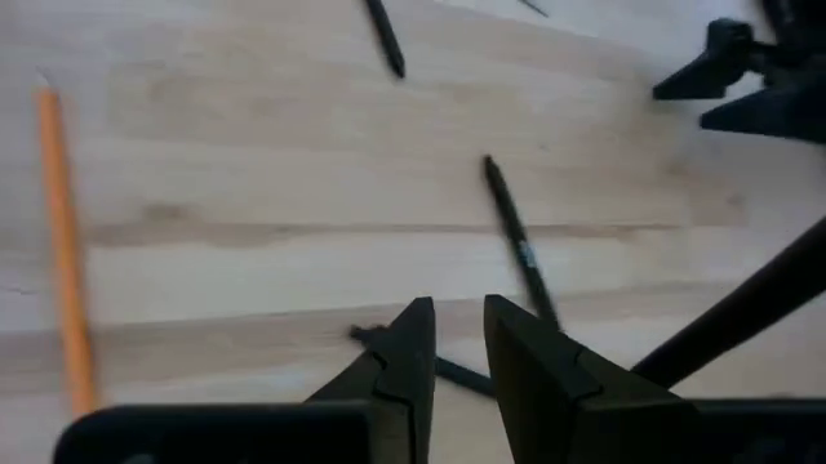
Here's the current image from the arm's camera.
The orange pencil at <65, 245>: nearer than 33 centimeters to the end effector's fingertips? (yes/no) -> Yes.
